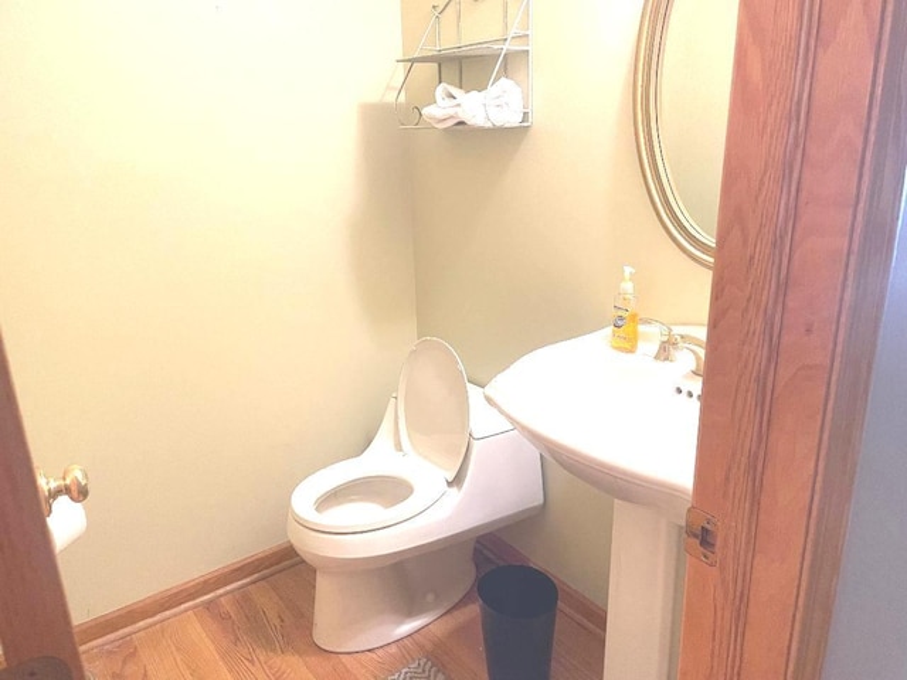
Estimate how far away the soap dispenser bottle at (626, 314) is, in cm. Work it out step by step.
Endpoints: (630, 266), (621, 352)
Actual size ≈ 18.5 cm
Size in the image = √((630 - 621)² + (352 - 266)²) = 86 px
Focal length ≈ 710 px
Distance from the camera = focal length · actual size / size in the image = 710 · 18.5 / 86 = 152.7 cm
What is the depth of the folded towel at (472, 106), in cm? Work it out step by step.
Endpoints: (422, 109), (524, 105)
Actual size ≈ 24.5 cm
Size in the image = √((524 - 422)² + (109 - 105)²) = 102 px
Distance from the camera = focal length · actual size / size in the image = 710 · 24.5 / 102 = 170.5 cm
